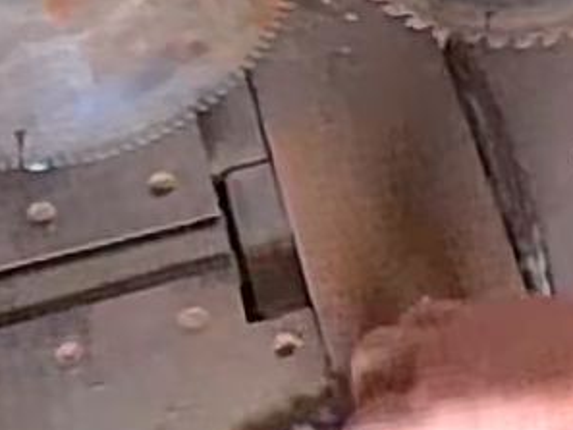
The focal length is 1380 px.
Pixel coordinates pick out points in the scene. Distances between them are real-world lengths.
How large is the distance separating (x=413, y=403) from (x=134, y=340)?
0.161 m

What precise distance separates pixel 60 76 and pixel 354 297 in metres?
0.179

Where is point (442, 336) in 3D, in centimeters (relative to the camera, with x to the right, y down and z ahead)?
(5.8, 4.5, 51.1)

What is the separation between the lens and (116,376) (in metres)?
0.601

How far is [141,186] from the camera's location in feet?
2.111

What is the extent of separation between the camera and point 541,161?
0.634 m

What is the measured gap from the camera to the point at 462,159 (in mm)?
639

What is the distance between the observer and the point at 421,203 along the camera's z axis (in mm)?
634

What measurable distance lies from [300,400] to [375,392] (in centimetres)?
7.2

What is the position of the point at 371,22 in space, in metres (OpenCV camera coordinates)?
(0.042, -0.095, 0.675)

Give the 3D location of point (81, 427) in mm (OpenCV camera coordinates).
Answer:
(-84, 88, 594)

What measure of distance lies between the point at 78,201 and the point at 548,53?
232 mm

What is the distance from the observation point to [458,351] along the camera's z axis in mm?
498

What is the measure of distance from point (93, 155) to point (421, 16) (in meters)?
0.170

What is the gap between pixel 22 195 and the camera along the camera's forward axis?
2.126 feet

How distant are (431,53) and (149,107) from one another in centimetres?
13.6

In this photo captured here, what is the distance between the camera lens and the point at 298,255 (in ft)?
2.065

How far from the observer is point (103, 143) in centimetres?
65.1
